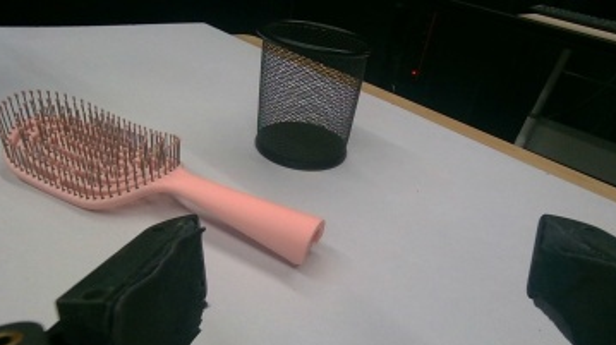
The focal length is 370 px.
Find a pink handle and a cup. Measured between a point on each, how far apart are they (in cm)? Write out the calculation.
Pink handle: pixel (278, 227), depth ≈ 20.9 cm
Cup: pixel (314, 55), depth ≈ 25.9 cm
Difference in the image plane ≈ 11.8 cm
Depth difference = 25.9 − 20.9 = 5.0 cm
Total distance = √(difference in the image plane² + depth difference²) = √(11.8² + 5.0²) = 12.8 cm
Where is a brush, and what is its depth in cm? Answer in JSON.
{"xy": [84, 155], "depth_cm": 24.3}
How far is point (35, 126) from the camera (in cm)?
25.2
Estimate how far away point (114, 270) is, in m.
0.065
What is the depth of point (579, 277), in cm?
7.6
